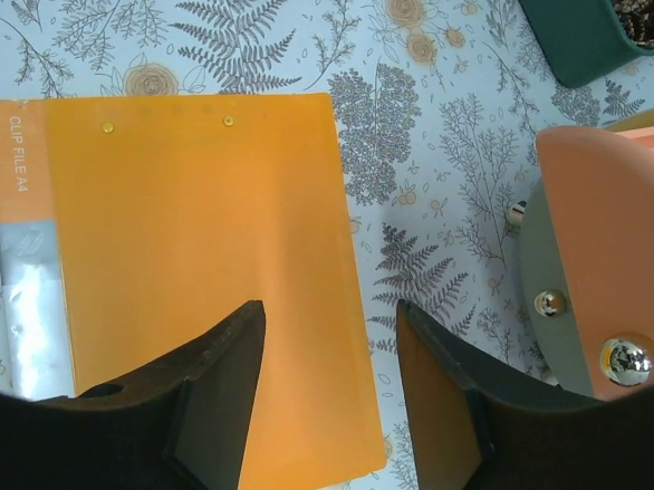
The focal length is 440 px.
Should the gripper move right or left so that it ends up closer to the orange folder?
Left

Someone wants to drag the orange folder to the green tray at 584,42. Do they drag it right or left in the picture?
Right

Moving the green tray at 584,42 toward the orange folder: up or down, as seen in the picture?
Down

